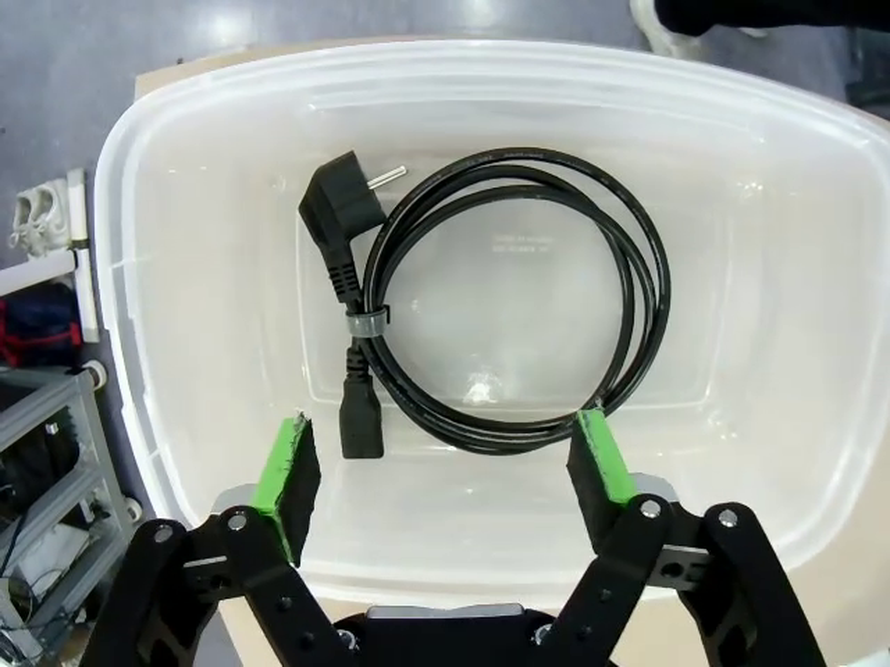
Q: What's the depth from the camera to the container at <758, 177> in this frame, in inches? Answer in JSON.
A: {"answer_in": 8.8}
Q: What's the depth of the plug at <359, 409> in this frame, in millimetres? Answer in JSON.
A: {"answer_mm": 262}
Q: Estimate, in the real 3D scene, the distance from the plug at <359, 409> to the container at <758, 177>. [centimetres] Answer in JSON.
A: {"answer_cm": 24.9}
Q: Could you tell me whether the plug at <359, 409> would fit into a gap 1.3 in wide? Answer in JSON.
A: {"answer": true}
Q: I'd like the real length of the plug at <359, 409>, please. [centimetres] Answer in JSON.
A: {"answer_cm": 6.1}
